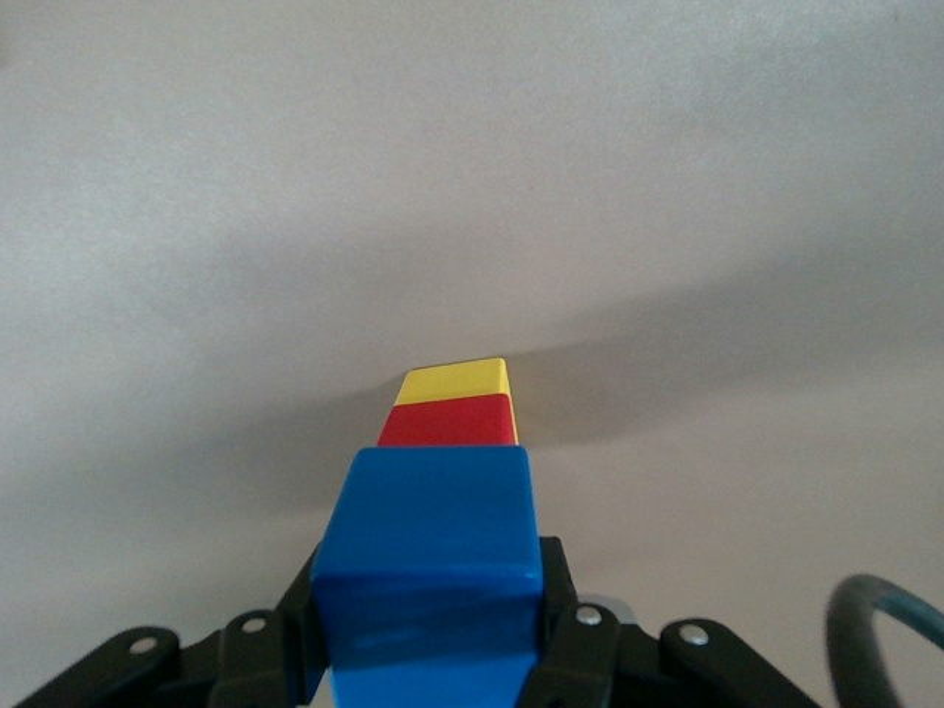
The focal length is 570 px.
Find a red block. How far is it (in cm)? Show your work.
Position in the image: (480, 419)
Edge pixels: (386, 421), (512, 419)
Span in the image = √((512 - 386)² + (421 - 419)²) = 126 px
Physical span ≈ 5.0 cm
Depth = focal length · physical span / span in the image = 570 · 5.0 / 126 = 22.6 cm
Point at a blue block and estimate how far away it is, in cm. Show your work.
Position in the image: (428, 583)
Edge pixels: (311, 576), (542, 576)
Span in the image = 542 - 311 = 231 px
Physical span ≈ 4.9 cm
Depth = focal length · physical span / span in the image = 570 · 4.9 / 231 = 12.1 cm
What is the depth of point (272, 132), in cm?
24.8
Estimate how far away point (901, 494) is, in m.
0.295
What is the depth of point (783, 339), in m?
0.269
